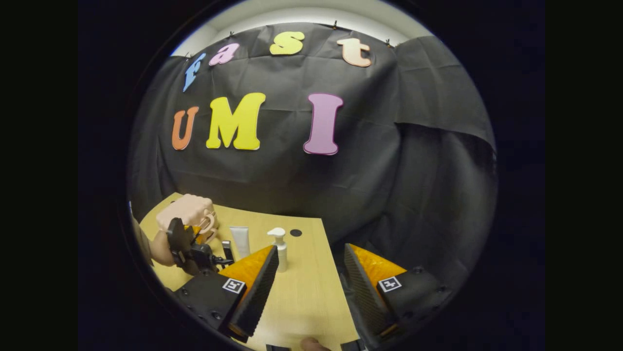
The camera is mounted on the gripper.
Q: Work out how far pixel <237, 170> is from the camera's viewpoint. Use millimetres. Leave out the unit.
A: 764
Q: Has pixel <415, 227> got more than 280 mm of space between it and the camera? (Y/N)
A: Y
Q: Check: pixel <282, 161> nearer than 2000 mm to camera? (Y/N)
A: Y
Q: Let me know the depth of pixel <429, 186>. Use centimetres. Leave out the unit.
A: 64.0
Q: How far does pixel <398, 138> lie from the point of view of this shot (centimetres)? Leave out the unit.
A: 77.9
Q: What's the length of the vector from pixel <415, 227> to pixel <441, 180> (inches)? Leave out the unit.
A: 12.4
